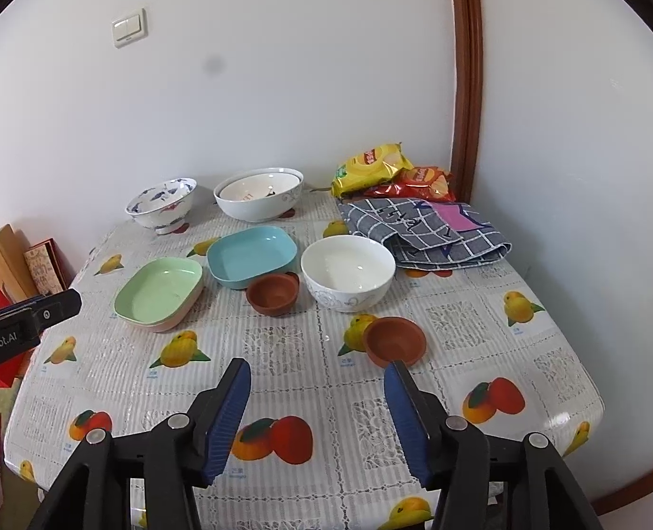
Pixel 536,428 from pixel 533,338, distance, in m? Somewhere around 0.140 metres.
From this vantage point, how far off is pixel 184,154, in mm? Looks like 640 millimetres.
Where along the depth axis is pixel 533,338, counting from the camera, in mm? Around 327 millimetres.
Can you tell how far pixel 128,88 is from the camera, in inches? Maybe 20.0 inches.
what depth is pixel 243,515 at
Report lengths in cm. Close to 18.5 centimetres.
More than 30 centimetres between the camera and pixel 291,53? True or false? True
